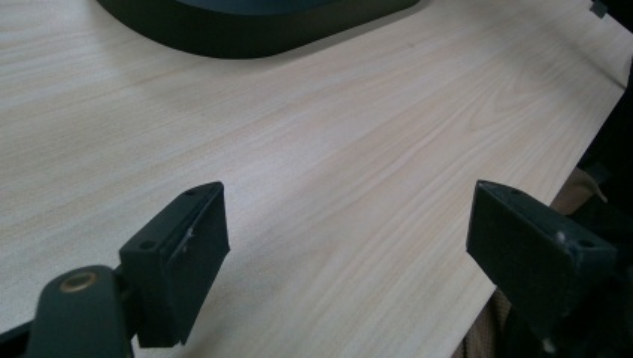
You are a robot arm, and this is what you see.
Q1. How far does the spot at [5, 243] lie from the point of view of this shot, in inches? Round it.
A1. 5

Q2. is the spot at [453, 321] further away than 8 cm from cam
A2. Yes.

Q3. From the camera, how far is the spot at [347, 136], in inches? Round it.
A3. 7

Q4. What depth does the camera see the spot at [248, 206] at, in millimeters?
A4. 148

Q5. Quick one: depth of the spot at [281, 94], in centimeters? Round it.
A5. 18

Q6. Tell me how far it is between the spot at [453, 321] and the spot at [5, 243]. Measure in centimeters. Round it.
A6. 18

